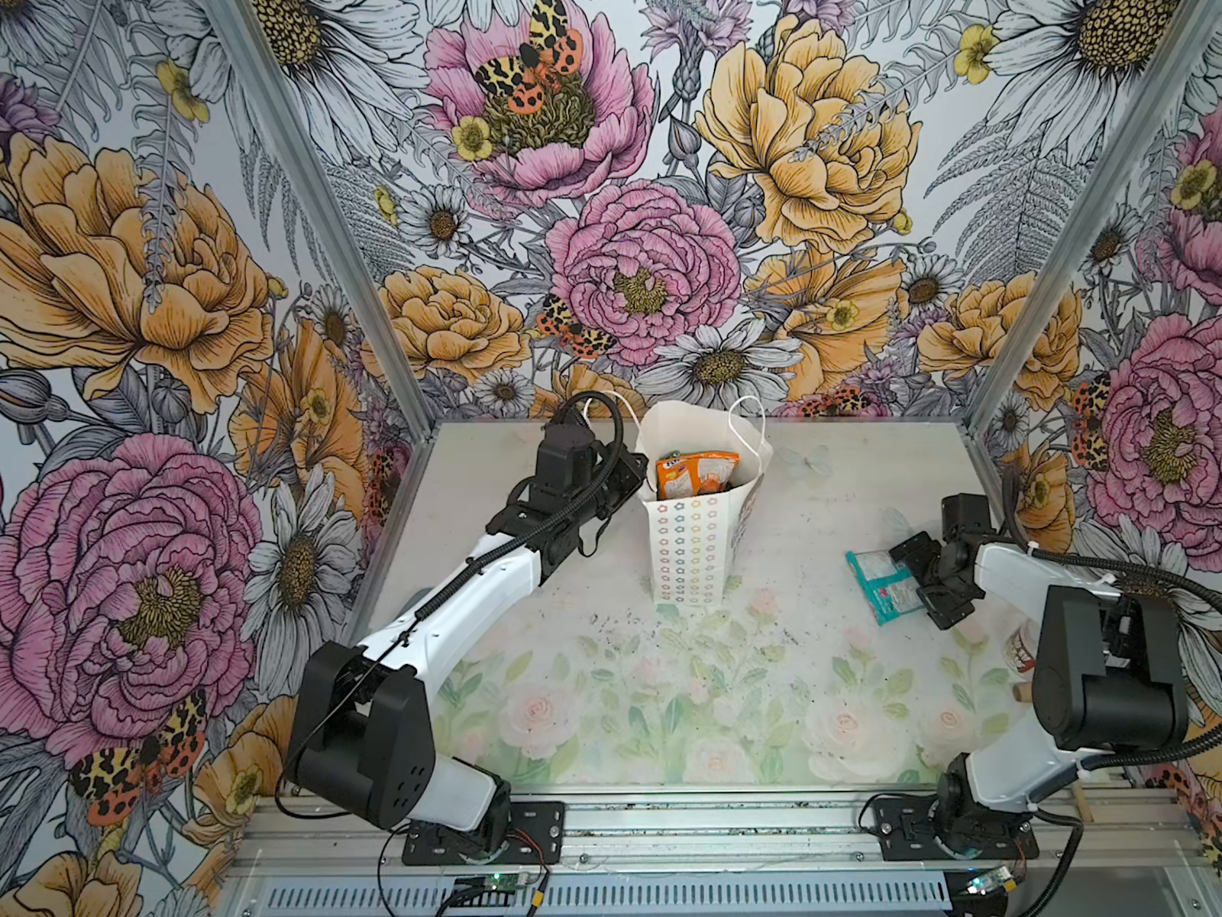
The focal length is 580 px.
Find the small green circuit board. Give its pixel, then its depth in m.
(510, 882), 0.719 m
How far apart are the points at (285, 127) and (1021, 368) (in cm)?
128.4
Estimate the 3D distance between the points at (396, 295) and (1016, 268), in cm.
110.1
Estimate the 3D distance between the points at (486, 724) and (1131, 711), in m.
0.768
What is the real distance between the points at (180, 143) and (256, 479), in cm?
40.1
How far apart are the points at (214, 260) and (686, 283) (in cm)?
66.9
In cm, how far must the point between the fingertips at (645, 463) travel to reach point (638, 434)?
4.4
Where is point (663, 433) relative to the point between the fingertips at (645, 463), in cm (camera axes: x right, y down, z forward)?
2.3, -5.1, 10.1
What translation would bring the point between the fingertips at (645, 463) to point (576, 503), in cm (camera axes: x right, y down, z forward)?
-5.9, 4.7, -24.2
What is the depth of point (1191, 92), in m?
0.757
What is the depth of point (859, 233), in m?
0.960
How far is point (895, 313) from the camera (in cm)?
108.5
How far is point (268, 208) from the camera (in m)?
0.805
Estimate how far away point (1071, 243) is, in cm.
95.1
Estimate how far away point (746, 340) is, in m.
1.123
